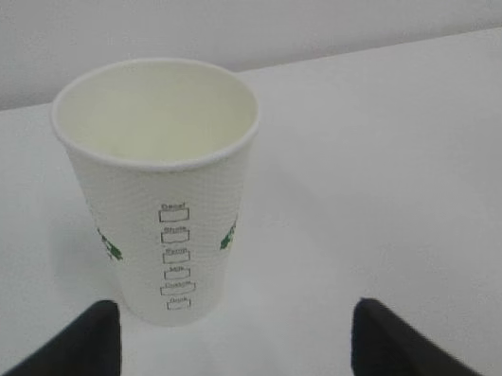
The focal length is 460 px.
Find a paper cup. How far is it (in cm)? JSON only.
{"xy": [157, 184], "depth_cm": 17.1}
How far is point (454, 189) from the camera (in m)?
0.35
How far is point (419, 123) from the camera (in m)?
0.42
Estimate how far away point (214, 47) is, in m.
0.48
